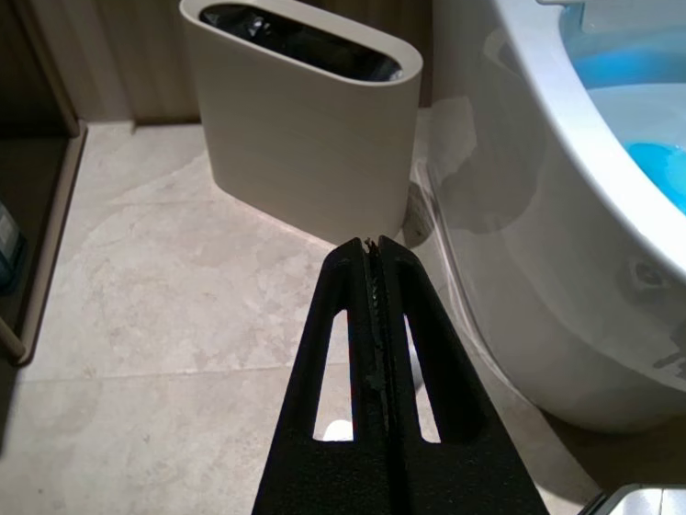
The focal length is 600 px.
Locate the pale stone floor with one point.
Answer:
(160, 319)

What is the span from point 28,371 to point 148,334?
0.550ft

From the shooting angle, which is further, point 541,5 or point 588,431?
point 588,431

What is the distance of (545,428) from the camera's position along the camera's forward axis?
0.76 meters

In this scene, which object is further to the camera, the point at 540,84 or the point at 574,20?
the point at 574,20

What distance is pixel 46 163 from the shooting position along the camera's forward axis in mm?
1007

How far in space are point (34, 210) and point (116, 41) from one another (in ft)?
0.98

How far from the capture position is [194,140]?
1.07 m

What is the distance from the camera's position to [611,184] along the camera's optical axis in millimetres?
455

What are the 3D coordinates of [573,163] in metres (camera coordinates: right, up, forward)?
(0.178, 0.073, 0.474)

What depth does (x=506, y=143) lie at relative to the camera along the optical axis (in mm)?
595

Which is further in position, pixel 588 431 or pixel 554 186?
pixel 588 431

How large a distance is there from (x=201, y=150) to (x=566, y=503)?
786 millimetres

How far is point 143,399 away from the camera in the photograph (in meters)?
0.77

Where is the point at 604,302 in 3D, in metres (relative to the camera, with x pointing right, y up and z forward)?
(0.220, -0.038, 0.509)

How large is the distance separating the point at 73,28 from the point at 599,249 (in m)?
0.84

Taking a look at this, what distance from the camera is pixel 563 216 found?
0.51 m

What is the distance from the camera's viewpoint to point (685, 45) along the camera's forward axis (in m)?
0.67
